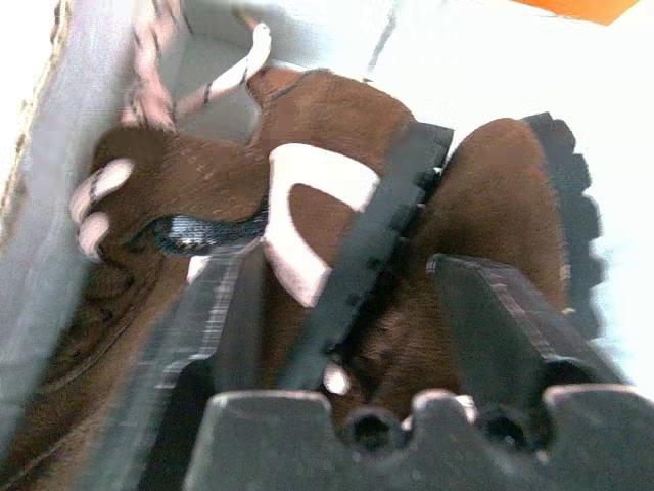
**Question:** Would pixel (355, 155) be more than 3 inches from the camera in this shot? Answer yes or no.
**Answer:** Yes

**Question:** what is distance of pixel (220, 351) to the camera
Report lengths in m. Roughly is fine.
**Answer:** 0.06

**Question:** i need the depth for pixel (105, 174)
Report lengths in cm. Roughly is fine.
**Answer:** 10

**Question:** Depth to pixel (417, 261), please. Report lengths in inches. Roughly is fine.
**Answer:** 5

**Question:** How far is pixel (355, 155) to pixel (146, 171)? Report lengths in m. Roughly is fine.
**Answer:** 0.06

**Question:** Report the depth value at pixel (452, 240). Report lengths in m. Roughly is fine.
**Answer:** 0.11

